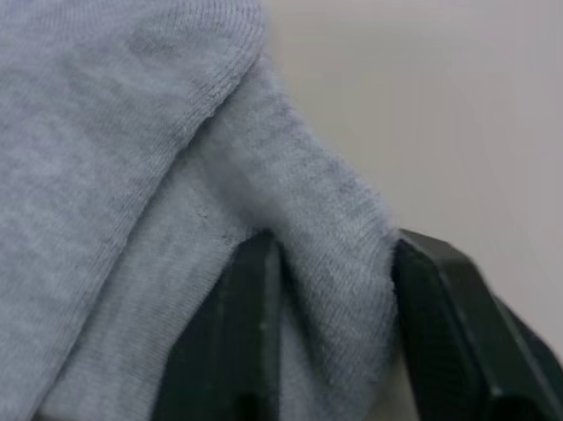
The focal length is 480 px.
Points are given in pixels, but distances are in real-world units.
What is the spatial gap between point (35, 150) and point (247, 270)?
2.12 inches

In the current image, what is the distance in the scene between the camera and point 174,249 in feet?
0.305

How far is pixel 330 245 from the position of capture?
86 mm

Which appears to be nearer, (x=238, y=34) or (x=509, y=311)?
(x=509, y=311)

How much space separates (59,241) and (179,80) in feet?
0.129

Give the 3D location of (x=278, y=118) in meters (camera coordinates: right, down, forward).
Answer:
(-0.001, -0.019, 0.096)

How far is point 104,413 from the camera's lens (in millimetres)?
81

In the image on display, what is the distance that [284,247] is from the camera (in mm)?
87

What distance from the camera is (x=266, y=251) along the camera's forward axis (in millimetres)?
76

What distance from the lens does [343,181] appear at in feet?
0.297

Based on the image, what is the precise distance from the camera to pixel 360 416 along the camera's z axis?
0.263 feet

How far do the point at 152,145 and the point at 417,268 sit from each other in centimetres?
5.5

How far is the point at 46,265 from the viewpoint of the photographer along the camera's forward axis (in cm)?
8.6

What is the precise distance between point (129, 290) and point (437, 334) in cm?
5.6

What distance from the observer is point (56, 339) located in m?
0.083

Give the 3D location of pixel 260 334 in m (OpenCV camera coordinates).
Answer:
(-0.003, 0.017, 0.064)

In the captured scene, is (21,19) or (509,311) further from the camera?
(21,19)

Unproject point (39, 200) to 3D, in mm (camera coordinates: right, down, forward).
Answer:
(-46, -2, 90)

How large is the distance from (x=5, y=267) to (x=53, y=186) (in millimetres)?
17

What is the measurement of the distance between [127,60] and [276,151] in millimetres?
38

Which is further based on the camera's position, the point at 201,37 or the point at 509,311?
the point at 201,37
